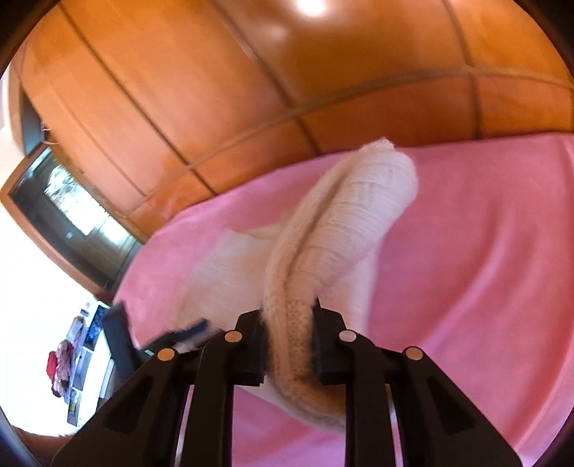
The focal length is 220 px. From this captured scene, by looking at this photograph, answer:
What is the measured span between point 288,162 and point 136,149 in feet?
1.847

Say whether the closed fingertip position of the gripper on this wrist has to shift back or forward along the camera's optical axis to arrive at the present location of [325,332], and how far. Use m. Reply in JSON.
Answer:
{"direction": "back", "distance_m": 0.043}

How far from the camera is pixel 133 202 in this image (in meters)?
0.921

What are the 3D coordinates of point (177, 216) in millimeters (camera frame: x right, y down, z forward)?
(-435, -101, 821)

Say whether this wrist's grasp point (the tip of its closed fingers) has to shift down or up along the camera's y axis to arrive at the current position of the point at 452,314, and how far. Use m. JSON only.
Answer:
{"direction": "down", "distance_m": 0.044}

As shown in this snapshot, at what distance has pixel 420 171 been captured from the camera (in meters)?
0.317

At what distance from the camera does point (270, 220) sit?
45.8cm

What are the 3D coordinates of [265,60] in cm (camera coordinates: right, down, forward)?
(-3.7, -36.1, 33.3)

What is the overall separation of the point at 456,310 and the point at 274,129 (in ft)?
1.648

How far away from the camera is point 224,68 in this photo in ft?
1.177

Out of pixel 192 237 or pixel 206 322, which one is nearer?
pixel 206 322

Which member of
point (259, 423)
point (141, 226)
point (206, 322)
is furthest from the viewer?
point (141, 226)

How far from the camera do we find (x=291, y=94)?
39.3 centimetres

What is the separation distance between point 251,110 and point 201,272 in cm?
38.2

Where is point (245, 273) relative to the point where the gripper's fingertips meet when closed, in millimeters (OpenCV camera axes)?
(-66, 18, 235)

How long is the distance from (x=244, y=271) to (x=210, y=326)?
0.109 metres

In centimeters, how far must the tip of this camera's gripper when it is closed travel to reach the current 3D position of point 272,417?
20.9

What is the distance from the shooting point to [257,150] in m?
0.544

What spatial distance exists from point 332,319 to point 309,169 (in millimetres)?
445

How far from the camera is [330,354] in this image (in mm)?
74

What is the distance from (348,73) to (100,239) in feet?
12.452

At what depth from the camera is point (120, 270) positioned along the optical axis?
2894 millimetres

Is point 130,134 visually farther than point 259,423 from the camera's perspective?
Yes

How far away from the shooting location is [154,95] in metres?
0.433

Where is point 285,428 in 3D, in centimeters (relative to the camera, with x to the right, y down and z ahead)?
(0.1, 23.0, 20.0)

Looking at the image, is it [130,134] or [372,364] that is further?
[130,134]

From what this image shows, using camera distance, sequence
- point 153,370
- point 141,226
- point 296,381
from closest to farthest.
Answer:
point 153,370 → point 296,381 → point 141,226
